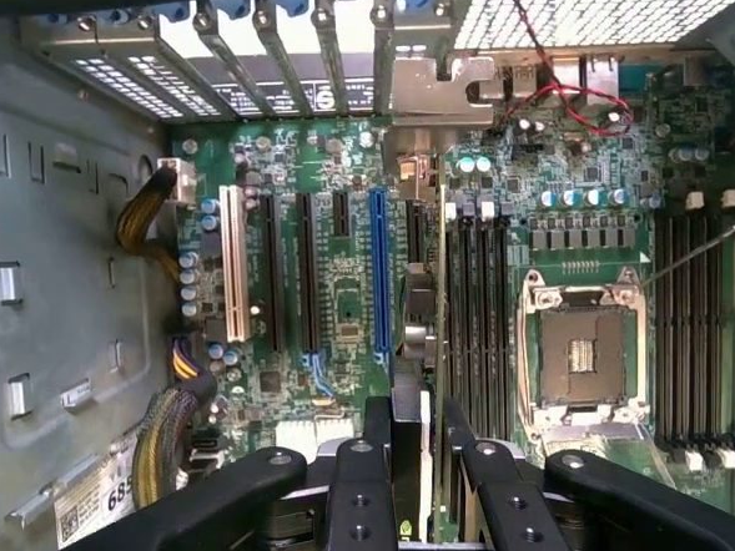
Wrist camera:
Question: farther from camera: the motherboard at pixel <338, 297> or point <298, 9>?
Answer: the motherboard at pixel <338, 297>

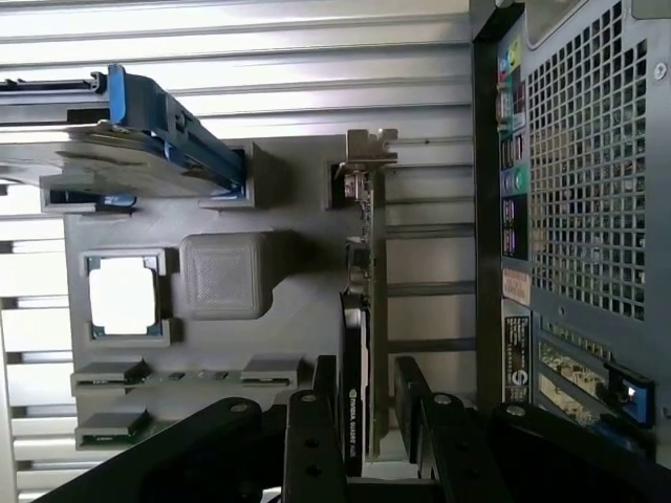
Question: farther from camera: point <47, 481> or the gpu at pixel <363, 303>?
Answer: point <47, 481>

